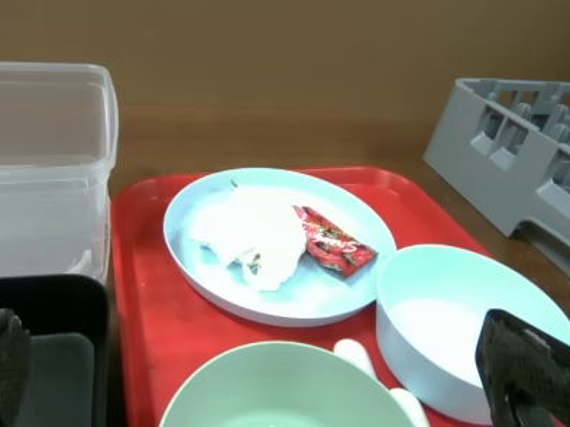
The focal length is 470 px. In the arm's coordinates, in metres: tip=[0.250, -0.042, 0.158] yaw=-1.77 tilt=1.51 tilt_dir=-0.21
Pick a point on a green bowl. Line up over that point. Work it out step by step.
Green bowl: at (268, 391)
Going straight down, the gripper lands: below the image
Error right in the image ≈ 0.028 m
Error up in the image ≈ 0.095 m
Image right, in the arm's axes = (cos(yaw), sin(yaw)) = (cos(-1.77), sin(-1.77)) = (-0.198, -0.980)
Image up, in the arm's axes = (-sin(yaw), cos(yaw)) = (0.980, -0.198)
Move = error right * image right + error up * image up = 0.028 * (-0.198, -0.980) + 0.095 * (0.980, -0.198) = (0.088, -0.046) m
New position = tip + move = (0.250, -0.042) + (0.088, -0.046) = (0.338, -0.088) m
Distance to move = sqrt(0.088^2 + (-0.046)^2) = 0.099 m
Lined up before moving (within 0.02 m)? 0.099 >= 0.02, so no
